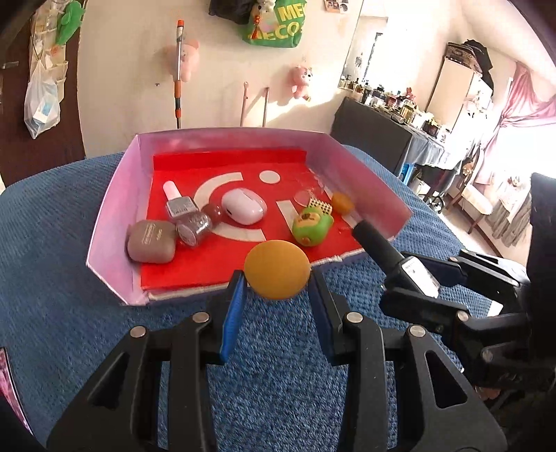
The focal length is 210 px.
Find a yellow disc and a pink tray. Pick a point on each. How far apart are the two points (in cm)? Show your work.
Yellow disc: pixel (276, 270), depth ≈ 11.6 cm
Pink tray: pixel (114, 222), depth ≈ 15.4 cm
Difference in the image plane ≈ 15.0 cm
Depth difference = 15.4 − 11.6 = 3.8 cm
Total distance = √(difference in the image plane² + depth difference²) = √(15.0² + 3.8²) = 15.5 cm
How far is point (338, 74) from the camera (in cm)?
127.0
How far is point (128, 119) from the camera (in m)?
0.951
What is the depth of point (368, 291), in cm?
21.3
